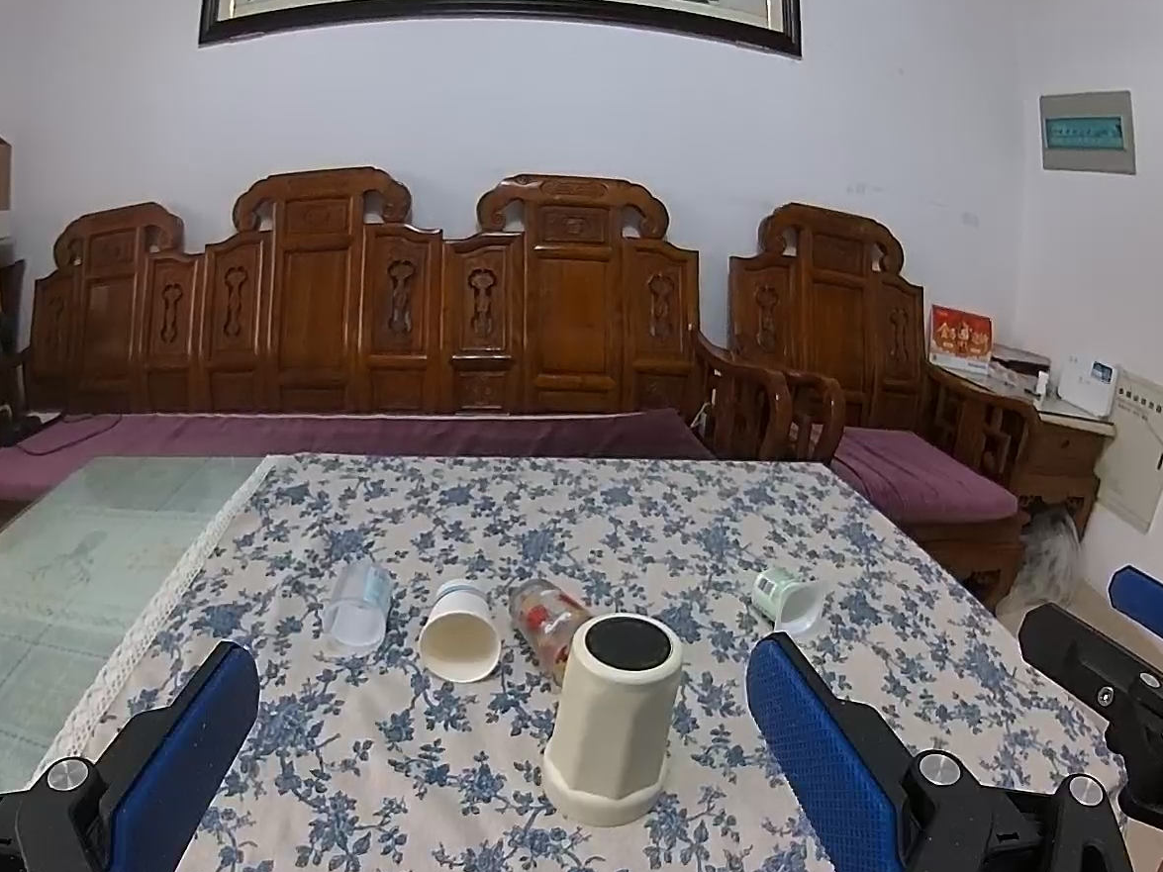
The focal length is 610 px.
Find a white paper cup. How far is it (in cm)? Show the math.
Pixel: (459, 643)
Endpoints: (426, 619), (502, 647)
Span in the image = sqrt((502 - 426)^2 + (647 - 619)^2) = 81 px
Physical span ≈ 6.9 cm
Distance = focal length * physical span / span in the image = 610 * 6.9 / 81 = 52.0 cm
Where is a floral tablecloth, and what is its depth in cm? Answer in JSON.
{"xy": [408, 790], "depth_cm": 39.0}
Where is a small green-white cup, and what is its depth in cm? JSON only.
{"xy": [789, 599], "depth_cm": 55.0}
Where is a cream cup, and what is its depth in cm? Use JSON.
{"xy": [613, 721], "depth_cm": 33.6}
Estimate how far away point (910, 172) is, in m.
1.467
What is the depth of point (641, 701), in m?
0.329
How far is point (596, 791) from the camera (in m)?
0.359
